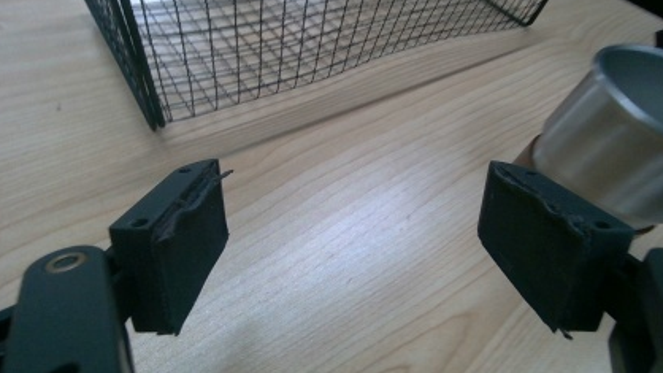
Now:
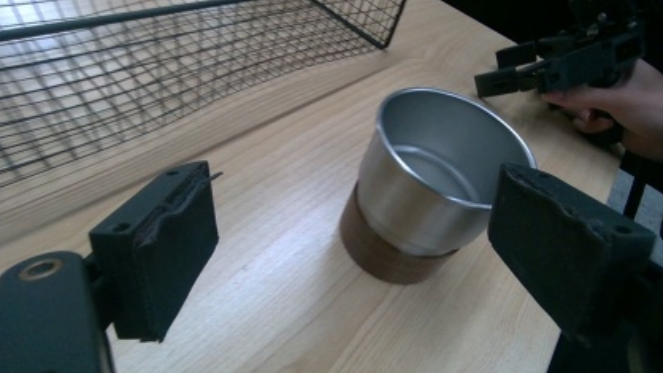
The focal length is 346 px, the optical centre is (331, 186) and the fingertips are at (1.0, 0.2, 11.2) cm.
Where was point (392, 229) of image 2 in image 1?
[582, 188]
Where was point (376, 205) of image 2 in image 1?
[569, 162]
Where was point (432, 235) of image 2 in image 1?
[634, 196]
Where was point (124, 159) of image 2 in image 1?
[293, 104]
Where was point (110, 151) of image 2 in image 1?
[281, 95]
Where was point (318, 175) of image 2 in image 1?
[471, 141]
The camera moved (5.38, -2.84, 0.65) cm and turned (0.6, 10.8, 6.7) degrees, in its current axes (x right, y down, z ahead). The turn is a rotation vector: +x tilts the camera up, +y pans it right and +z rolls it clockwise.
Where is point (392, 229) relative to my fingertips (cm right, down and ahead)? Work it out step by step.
Same point in image 1: (582, 188)
Lens distortion: small
Corrected for the turn = (582, 188) rotated by (-0.6, -10.8, -6.7) degrees = (493, 169)
Shift in x = 493 - 392 = 101 px
Pixels from centre = 493 - 331 = 162 px
Depth = (focal length * move right - pixels from centre * move ahead) / shift = (346 * 5.38 - 162 * 0.65) / 101 = (1861.48 - 105.3) / 101 = 1756.18 / 101 = 17.4 cm
Right of the camera = (x - centre x) * depth / focal length = (392 - 331) * 17.4 / 346 = 3.1 cm
Down from the camera = (y - centre y) * depth / focal length = (229 - 186) * 17.4 / 346 = 2.2 cm
Offset = (right, down, depth) - fingertips = (3.1, 2.2, 17.4) - (1.0, 0.2, 11.2) = (2.1, 2.0, 6.2) cm
Between the fingers? no
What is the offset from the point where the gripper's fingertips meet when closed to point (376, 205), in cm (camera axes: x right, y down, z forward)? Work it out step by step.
Same point in image 1: (569, 162)
Lens distortion: small
Corrected for the turn = (569, 162) rotated by (-0.6, -10.8, -6.7) degrees = (479, 147)
Shift in x = 479 - 376 = 103 px
Pixels from centre = 479 - 331 = 148 px
Depth = (focal length * move right - pixels from centre * move ahead) / shift = (346 * 5.38 - 148 * 0.65) / 103 = (1861.48 - 96.2) / 103 = 1765.28 / 103 = 17.1 cm
Right of the camera = (x - centre x) * depth / focal length = (376 - 331) * 17.1 / 346 = 2.2 cm
Down from the camera = (y - centre y) * depth / focal length = (205 - 186) * 17.1 / 346 = 0.9 cm
Offset = (right, down, depth) - fingertips = (2.2, 0.9, 17.1) - (1.0, 0.2, 11.2) = (1.2, 0.7, 5.9) cm
Between the fingers? no
